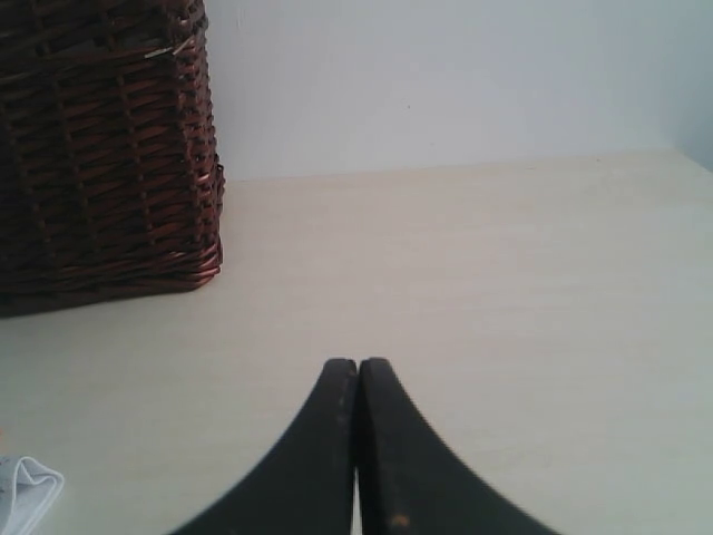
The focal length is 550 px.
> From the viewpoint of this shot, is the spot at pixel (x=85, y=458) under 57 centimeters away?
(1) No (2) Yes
2
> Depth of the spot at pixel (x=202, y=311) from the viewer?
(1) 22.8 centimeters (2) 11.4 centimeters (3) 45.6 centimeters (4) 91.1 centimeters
3
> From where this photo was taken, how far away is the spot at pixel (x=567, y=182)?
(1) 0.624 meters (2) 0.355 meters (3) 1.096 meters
1
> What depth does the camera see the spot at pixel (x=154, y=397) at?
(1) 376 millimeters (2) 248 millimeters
1
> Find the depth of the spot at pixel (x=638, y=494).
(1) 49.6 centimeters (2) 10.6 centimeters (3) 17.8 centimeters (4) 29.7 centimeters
4
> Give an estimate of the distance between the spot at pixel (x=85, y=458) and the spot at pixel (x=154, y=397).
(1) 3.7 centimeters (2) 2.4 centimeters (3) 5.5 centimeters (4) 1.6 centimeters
3
